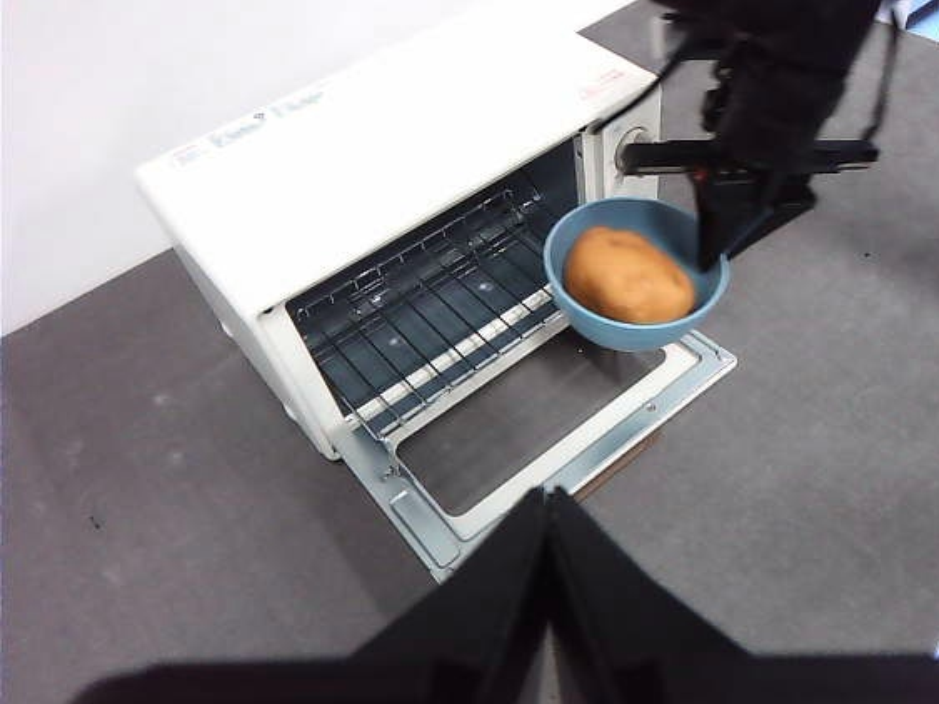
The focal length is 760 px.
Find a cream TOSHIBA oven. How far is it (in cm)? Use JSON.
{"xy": [357, 226], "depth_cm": 50.4}
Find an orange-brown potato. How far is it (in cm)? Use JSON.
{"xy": [621, 276], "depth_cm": 52.5}
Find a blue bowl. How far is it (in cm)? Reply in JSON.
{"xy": [669, 226], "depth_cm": 55.9}
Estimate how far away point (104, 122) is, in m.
0.701
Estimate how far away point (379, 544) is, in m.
0.583
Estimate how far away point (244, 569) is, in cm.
58.0
